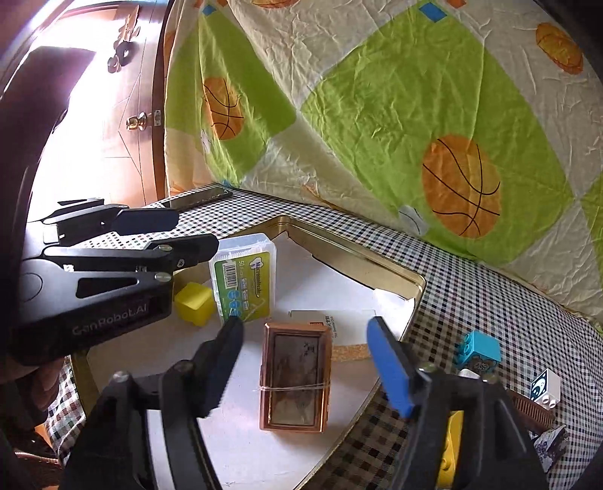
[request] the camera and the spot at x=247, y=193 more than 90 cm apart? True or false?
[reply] False.
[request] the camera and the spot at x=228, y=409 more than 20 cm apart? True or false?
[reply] False.
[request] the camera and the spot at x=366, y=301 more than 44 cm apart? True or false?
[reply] False.
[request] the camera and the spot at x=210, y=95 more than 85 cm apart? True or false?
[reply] False.
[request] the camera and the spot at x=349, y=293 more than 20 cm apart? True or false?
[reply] True.
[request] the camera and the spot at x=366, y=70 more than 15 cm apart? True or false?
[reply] True.
